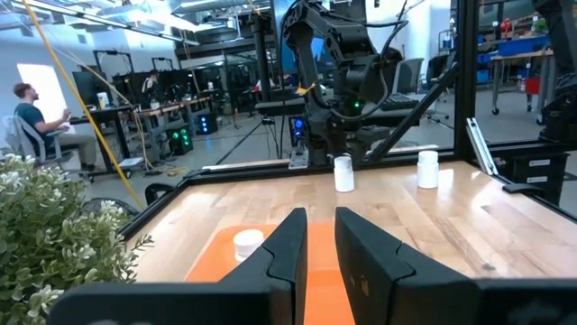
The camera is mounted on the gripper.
Q1. From where this photo was taken, how far away is the point at x=559, y=236?
a) 15 inches
b) 8 inches
A1. a)

Q2. what's the gap in depth from the point at x=416, y=208 to the point at x=239, y=27
a) 160 inches
b) 83 inches
A2. a)

Q3. So is the point at x=223, y=213 further from the camera than 30 inches, would you say?
a) Yes
b) No
A3. b)

Q4. Of the point at x=463, y=93 and the point at x=19, y=283, which sits deeper in the scene?
a) the point at x=463, y=93
b) the point at x=19, y=283
A4. a)

Q5. Report the depth value at the point at x=360, y=46.
a) 6 inches
b) 9 inches
c) 14 inches
d) 21 inches
A5. d)

Q6. Please determine how far apart the point at x=360, y=46 and the point at x=223, y=213 are.
a) 17 inches
b) 26 inches
A6. a)

Q7. Between the point at x=239, y=27 and the point at x=463, y=93, how far is it?
a) 179 inches
b) 335 inches
A7. a)

